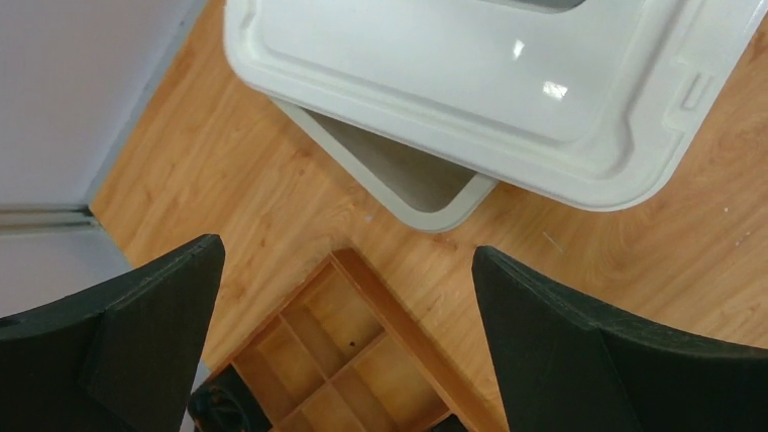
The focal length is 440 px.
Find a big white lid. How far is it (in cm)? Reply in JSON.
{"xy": [477, 60], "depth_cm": 25.5}
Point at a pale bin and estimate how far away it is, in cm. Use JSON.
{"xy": [407, 175], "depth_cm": 33.9}
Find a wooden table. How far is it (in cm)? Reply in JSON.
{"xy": [246, 180], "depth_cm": 52.1}
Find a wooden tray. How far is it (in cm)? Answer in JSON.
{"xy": [357, 352], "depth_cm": 45.1}
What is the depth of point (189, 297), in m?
0.120
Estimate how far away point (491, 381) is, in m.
0.398
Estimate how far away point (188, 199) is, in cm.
56.0
